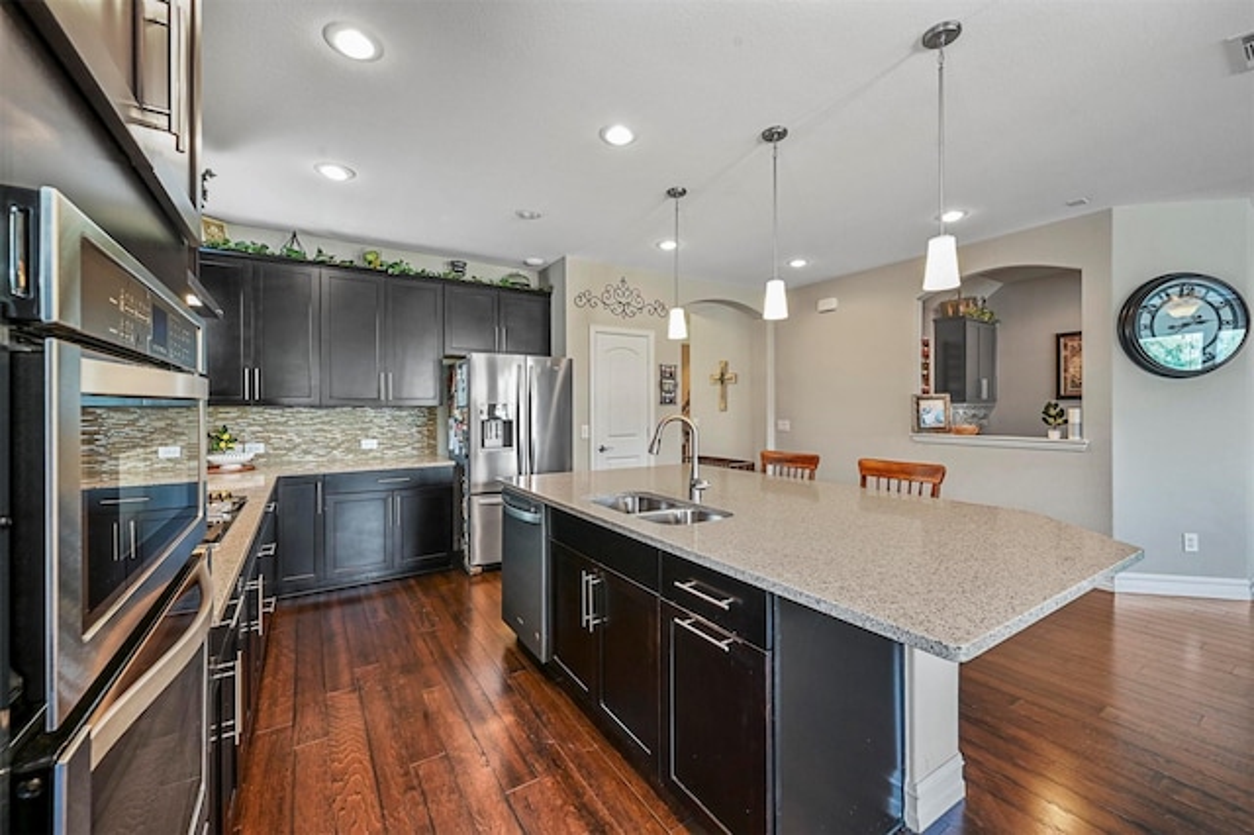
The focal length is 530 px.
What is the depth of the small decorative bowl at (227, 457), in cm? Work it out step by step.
Opposite edges: (206, 460), (254, 457)
True span ≈ 32.9 cm
Apparent span = √((254 − 206)² + (460 − 457)²) = 48 px
Distance = focal length × true span ÷ apparent span = 530 × 32.9 ÷ 48 = 363.3 cm
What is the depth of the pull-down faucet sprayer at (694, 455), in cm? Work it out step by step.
Opposite edges: (655, 425), (710, 484)
True span ≈ 36.3 cm
Apparent span = √((710 − 655)² + (484 − 425)²) = 81 px
Distance = focal length × true span ÷ apparent span = 530 × 36.3 ÷ 81 = 237.5 cm
